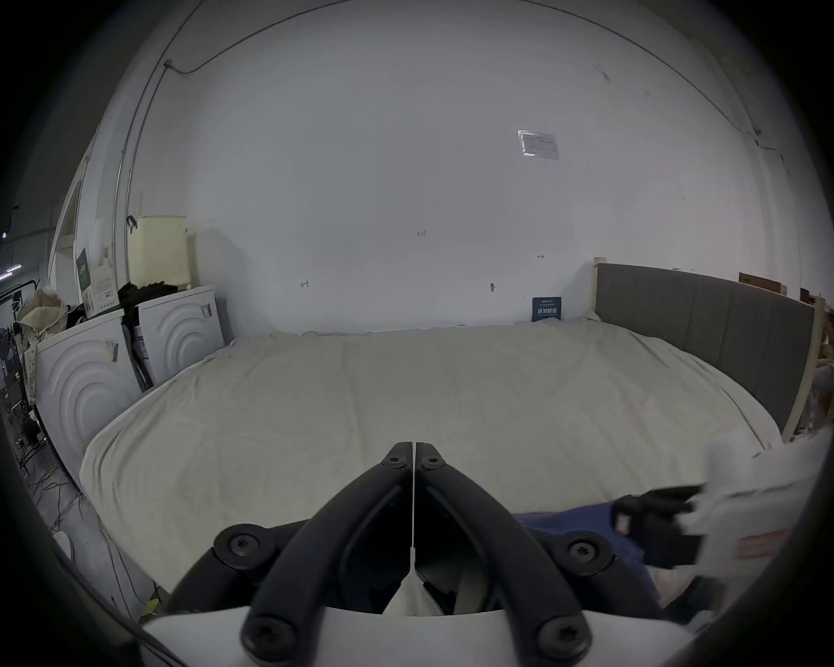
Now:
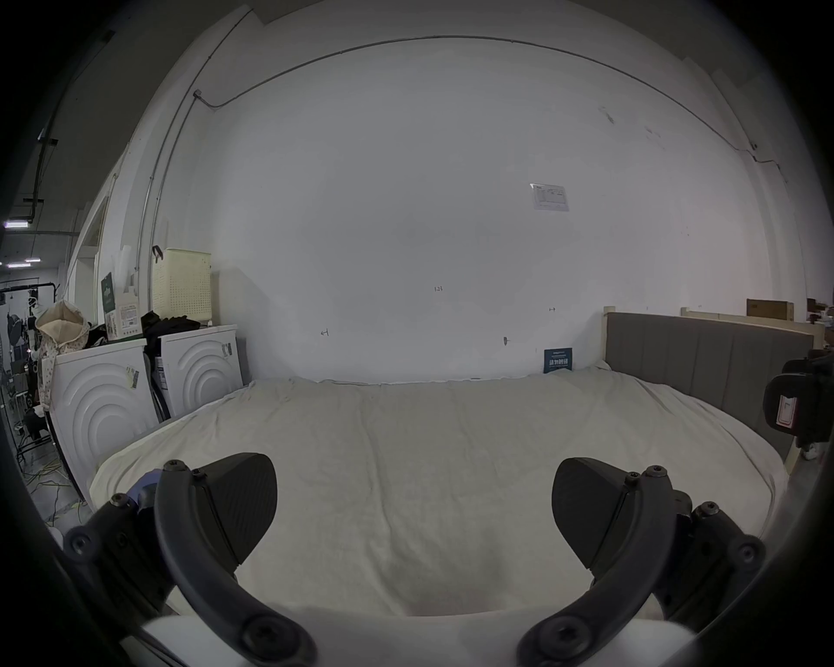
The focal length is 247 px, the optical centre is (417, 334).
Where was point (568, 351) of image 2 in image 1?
[557, 300]
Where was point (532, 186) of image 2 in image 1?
[520, 133]
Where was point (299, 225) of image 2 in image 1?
[275, 176]
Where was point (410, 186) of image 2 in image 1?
[391, 131]
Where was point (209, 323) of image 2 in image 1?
[187, 287]
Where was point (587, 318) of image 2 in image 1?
[577, 268]
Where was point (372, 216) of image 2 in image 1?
[351, 162]
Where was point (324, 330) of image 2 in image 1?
[304, 281]
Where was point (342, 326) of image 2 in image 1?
[322, 276]
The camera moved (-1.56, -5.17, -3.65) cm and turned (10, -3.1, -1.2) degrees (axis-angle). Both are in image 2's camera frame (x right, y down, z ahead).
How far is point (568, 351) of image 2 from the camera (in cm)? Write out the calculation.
Match in image 1: (557, 300)
Lens distortion: too large to triangulate
Estimated depth ≈ 119.4 cm
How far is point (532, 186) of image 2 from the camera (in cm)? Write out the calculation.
Match in image 1: (520, 133)
Lens distortion: too large to triangulate
Estimated depth ≈ 111.9 cm
